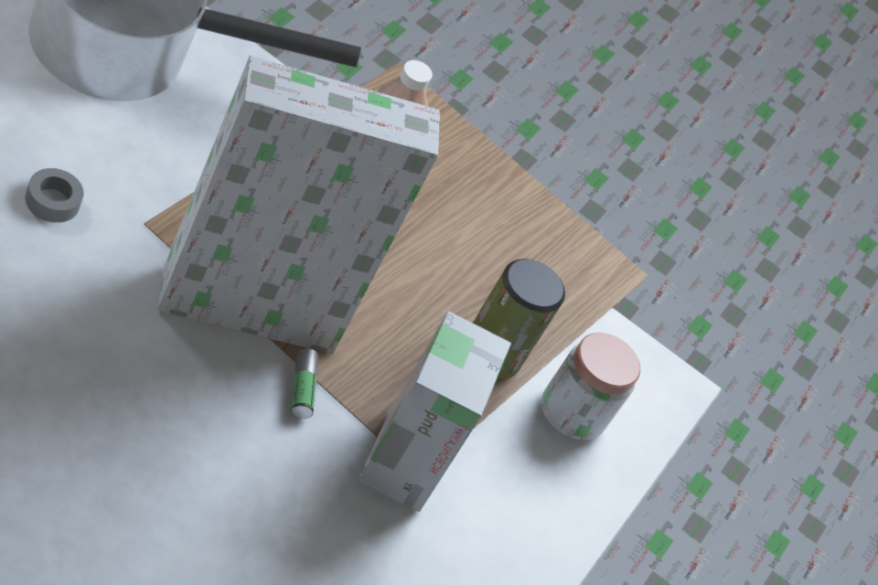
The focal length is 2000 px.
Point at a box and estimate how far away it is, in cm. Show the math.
Position in the image: (297, 205)
Edges: (202, 171), (388, 246)
Span in pixels = sqrt((388 - 202)^2 + (246 - 171)^2) = 201 px
Physical span: about 18.4 cm
Depth = focal length * physical span / span in pixels = 2000 * 18.4 / 201 = 183.1 cm
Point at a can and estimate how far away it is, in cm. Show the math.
Position in the image: (521, 309)
Edges: (486, 299), (541, 335)
Span in pixels = sqrt((541 - 486)^2 + (335 - 299)^2) = 66 px
Physical span: about 6.5 cm
Depth = focal length * physical span / span in pixels = 2000 * 6.5 / 66 = 197.0 cm
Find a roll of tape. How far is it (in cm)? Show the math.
Position in the image: (51, 207)
Edges: (27, 186), (80, 204)
Span in pixels = sqrt((80 - 27)^2 + (204 - 186)^2) = 56 px
Physical span: about 5.3 cm
Depth = focal length * physical span / span in pixels = 2000 * 5.3 / 56 = 189.3 cm
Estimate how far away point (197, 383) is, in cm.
189.2
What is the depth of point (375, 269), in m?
1.874
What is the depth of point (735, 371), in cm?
340.5
